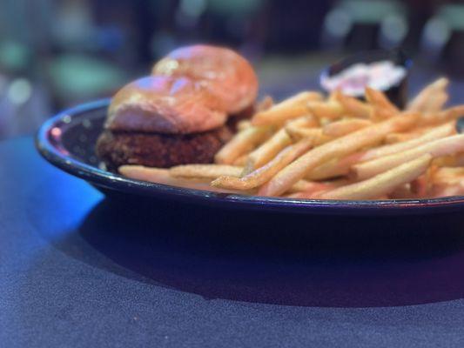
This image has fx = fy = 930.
[request] Okay, and how long is the golden french fry seen at (335, 151)?
[reply] about 8.9cm
[request] Okay, and how long is the browned patty seen at (160, 147)?
[reply] about 7.6cm
[request] Okay, and how long is the white dipping sauce?
[reply] about 6.2cm
[request] Okay, and how long is the toasted bun seen at (164, 107)?
[reply] about 6.5cm
[request] How broad is the golden french fry seen at (335, 151)?
[reply] about 0.8cm
[request] Next: the golden french fry seen at (335, 151) or the white dipping sauce, which is closer to the camera?
[reply] the golden french fry
[request] Please determine how far apart the white dipping sauce seen at (365, 77) and the toasted bun seen at (164, 107) are.
[reply] about 20.5cm
